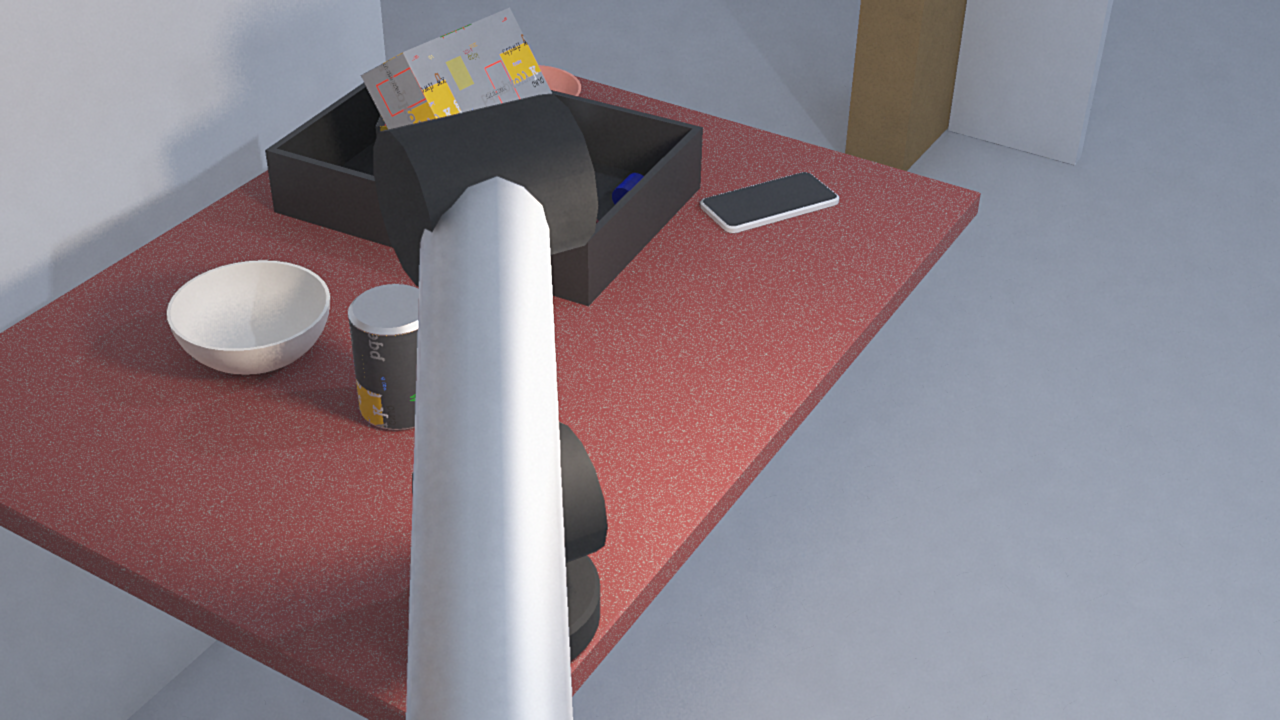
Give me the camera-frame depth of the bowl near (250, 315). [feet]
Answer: 4.8 feet
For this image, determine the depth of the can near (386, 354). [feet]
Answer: 4.3 feet
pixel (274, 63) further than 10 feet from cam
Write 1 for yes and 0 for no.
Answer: 0
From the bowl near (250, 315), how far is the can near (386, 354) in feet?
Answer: 0.8 feet
